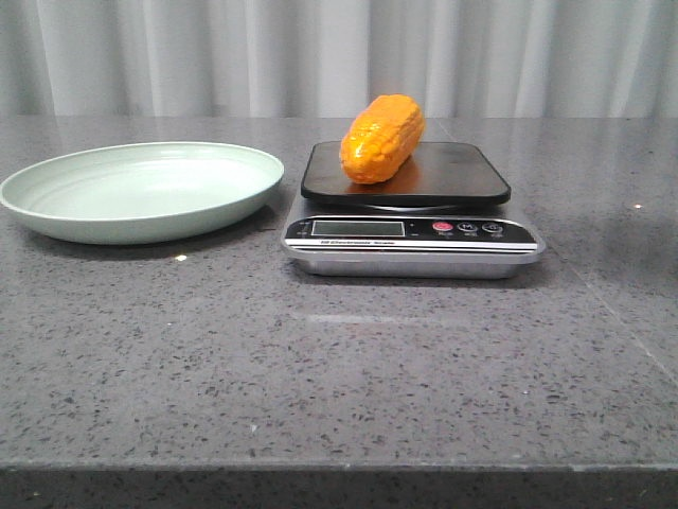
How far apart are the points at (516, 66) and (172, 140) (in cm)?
52.9
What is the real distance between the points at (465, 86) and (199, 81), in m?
0.40
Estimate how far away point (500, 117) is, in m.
0.82
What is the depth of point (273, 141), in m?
0.78
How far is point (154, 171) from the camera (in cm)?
47.4
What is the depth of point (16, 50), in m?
0.78
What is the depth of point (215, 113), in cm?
83.5
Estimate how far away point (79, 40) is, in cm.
73.9
